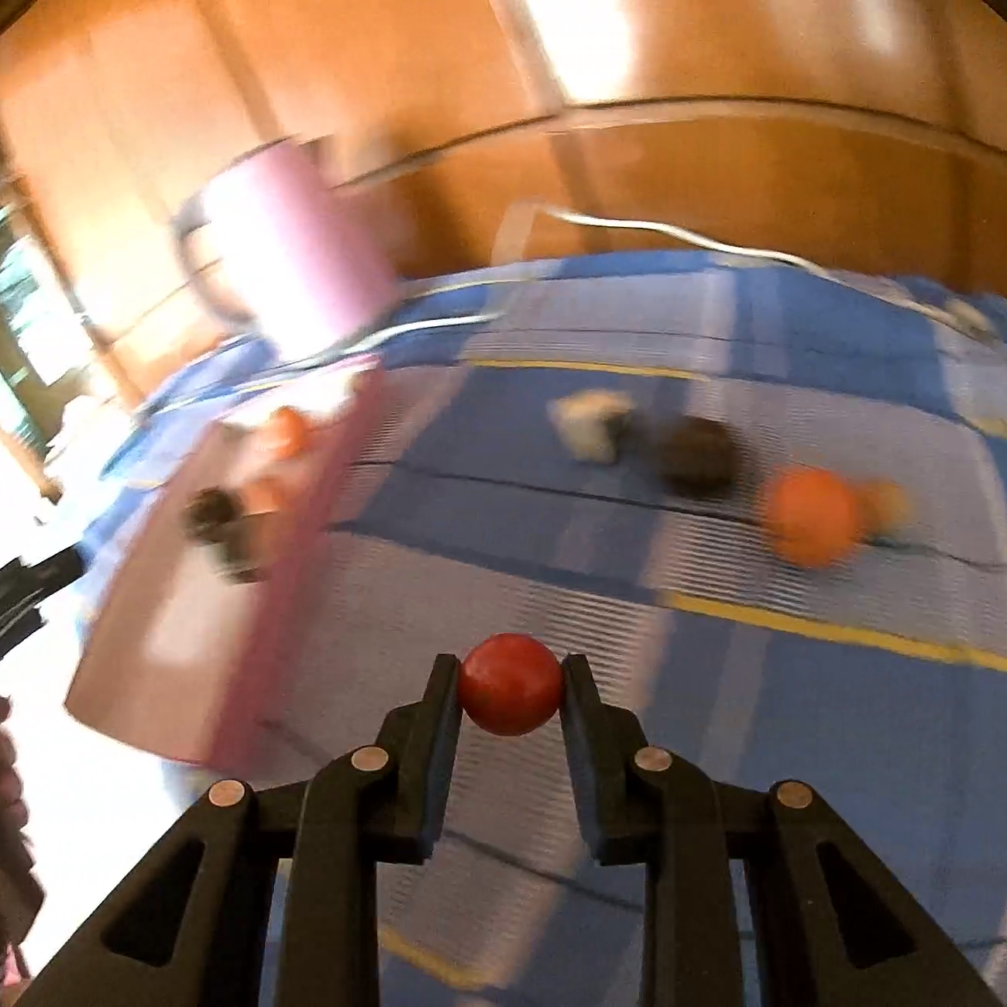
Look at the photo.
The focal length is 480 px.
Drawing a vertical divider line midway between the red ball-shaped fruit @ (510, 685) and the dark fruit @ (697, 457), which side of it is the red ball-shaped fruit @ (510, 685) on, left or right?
Left.
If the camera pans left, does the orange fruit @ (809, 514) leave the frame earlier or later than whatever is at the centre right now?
Earlier.
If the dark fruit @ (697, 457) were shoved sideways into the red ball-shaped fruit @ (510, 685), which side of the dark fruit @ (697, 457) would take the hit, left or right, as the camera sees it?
Left.
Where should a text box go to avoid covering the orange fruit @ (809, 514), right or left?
Left.
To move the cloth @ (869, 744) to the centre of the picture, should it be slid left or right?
Left.
